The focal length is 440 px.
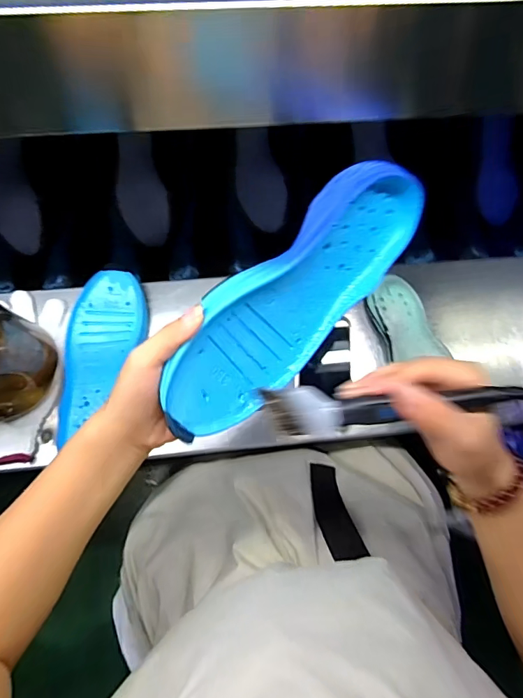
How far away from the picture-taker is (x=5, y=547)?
12.58 inches

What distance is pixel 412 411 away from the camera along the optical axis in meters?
0.27

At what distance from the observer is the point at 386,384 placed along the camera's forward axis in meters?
0.28

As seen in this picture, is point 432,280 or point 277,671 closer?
point 277,671

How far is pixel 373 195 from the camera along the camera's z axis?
346 mm

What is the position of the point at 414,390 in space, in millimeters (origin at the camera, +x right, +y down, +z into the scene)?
(94, 24, 264)

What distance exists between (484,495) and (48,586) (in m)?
0.32

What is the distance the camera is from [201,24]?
0.46 metres

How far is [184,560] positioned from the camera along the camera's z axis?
497mm

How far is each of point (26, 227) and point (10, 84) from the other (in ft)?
0.87

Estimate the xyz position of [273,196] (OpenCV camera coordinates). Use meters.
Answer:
(0.021, -0.248, 0.681)

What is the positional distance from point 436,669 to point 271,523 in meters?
0.23

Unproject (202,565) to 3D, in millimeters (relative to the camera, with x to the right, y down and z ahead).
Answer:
(-57, 214, 475)

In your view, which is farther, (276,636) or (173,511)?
(173,511)

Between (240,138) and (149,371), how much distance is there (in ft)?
1.64

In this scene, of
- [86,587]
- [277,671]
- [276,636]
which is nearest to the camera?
[277,671]

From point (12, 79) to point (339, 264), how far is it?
39.4 cm

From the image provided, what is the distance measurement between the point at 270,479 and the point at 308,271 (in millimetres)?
270

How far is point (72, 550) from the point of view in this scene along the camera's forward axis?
0.35 meters

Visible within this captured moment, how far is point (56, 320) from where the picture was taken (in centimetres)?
61.6

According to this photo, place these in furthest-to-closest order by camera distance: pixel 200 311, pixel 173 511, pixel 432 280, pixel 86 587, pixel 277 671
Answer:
pixel 86 587
pixel 432 280
pixel 173 511
pixel 200 311
pixel 277 671

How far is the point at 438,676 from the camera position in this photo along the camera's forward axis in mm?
237
